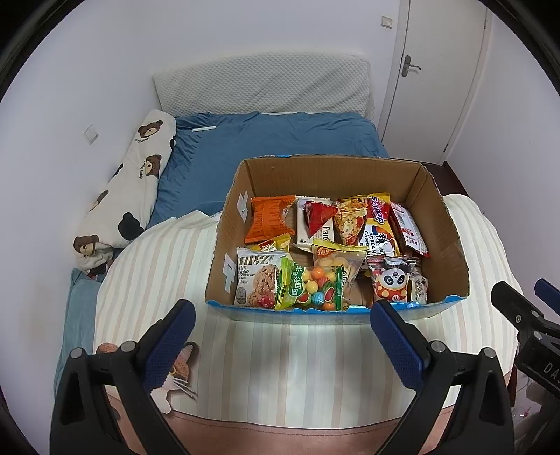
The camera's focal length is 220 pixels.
Work out how far the bear-print pillow at (x=129, y=196) is from the camera's viewpoint. 79.3 centimetres
What depth does the camera see the blue bed sheet at (x=266, y=140) at? 120.5 centimetres
Can you measure the open cardboard box at (x=444, y=223) to the panda packet at (x=392, y=282)? 13.3 centimetres
What distance separates the open cardboard box at (x=444, y=223) from the camera? 26.6 centimetres
From where this photo was taken, how far away is the white padded headboard at (x=263, y=86)? 119.2 centimetres
ok so the orange packet at (x=269, y=218) and the green gumball bag at (x=307, y=288), which one is further away from the camera in this shot The orange packet
